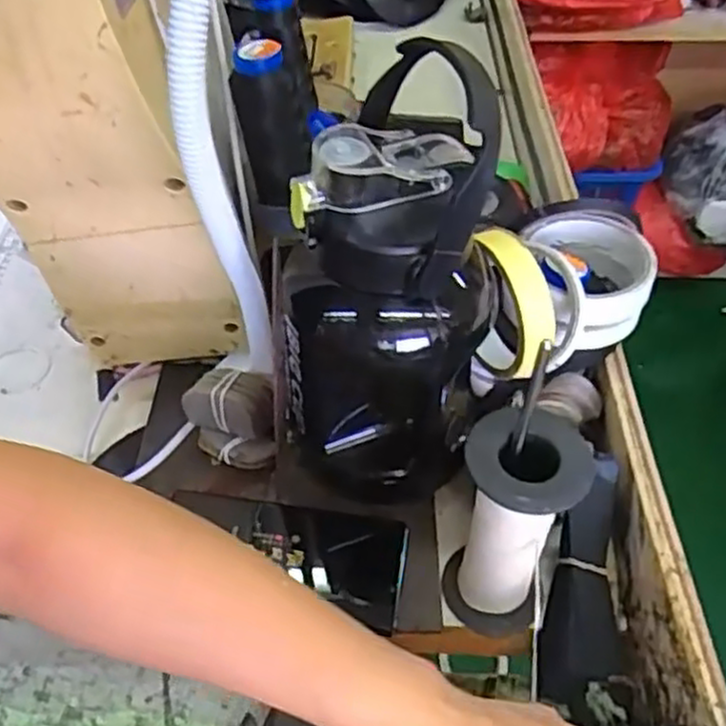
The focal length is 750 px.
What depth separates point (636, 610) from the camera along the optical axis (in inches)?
17.30

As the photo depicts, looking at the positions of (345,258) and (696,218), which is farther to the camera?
(696,218)

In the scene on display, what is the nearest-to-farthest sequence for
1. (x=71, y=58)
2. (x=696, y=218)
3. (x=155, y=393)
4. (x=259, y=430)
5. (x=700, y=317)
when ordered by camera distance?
(x=71, y=58) → (x=259, y=430) → (x=155, y=393) → (x=696, y=218) → (x=700, y=317)

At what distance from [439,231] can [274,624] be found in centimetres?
18.9

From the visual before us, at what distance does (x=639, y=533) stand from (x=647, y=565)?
0.059ft

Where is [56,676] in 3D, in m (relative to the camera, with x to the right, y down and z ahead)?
(-0.188, 0.192, 0.456)

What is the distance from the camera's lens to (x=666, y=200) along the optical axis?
1730 millimetres

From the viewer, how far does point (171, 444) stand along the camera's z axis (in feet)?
1.729

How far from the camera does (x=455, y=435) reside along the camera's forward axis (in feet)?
1.667

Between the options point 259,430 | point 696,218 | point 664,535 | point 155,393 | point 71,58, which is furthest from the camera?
point 696,218

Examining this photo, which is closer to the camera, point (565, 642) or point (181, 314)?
point (565, 642)

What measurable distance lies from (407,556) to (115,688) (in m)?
0.194

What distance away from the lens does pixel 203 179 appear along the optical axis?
1.201 ft

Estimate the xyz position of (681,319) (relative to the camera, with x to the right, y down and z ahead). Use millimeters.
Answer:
(787, -109, 1891)

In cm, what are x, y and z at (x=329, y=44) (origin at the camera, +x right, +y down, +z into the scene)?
(-4.2, -39.2, 90.5)

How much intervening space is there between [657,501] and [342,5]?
0.857 meters

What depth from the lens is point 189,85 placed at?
0.315 metres

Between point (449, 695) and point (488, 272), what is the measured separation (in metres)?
0.225

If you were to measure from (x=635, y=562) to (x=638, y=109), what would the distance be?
1.450 meters

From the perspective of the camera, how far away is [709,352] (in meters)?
1.889

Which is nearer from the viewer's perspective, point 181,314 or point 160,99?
point 160,99

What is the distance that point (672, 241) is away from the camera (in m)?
1.748

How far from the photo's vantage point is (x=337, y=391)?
0.496 m
